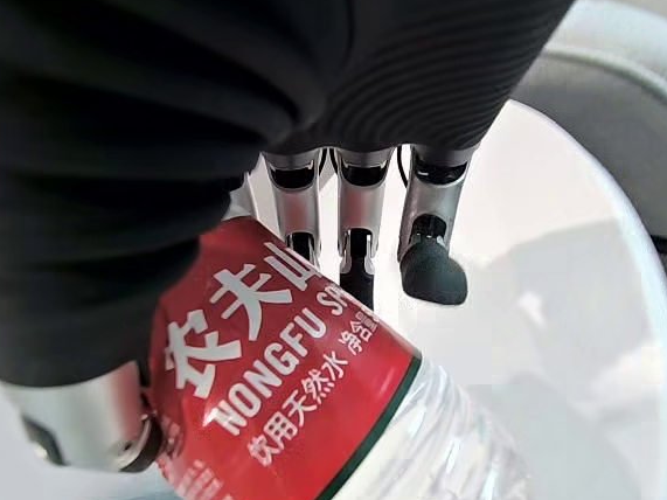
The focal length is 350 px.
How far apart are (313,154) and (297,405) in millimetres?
83

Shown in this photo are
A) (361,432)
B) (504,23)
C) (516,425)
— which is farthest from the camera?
(516,425)

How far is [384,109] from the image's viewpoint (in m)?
0.070

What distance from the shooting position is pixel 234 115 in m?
0.049

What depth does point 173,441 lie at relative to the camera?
82mm

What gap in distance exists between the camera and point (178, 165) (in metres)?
0.048

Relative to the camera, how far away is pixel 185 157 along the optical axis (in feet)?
0.156

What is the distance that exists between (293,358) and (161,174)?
5.2cm

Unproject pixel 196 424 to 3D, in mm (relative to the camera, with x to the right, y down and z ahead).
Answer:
(-32, 41, 80)

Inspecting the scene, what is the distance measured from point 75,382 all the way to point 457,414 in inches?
3.25

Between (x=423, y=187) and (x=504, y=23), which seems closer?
(x=504, y=23)

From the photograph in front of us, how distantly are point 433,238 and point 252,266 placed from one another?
0.224 feet

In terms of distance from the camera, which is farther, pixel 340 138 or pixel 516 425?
pixel 516 425

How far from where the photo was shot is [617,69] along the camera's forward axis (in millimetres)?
249

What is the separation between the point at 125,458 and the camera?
7.6cm

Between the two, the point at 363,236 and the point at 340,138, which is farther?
the point at 363,236

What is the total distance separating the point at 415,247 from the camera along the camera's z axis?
5.12 inches

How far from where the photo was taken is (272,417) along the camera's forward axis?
77 mm

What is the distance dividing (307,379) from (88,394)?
4.3 cm

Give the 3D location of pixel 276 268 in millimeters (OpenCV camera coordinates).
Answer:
(-16, 5, 95)

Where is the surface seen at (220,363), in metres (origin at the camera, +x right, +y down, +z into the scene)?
(-0.027, 0.027, 0.082)

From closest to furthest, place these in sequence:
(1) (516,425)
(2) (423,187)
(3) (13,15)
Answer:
(3) (13,15), (2) (423,187), (1) (516,425)

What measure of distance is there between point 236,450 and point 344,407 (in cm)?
2.6
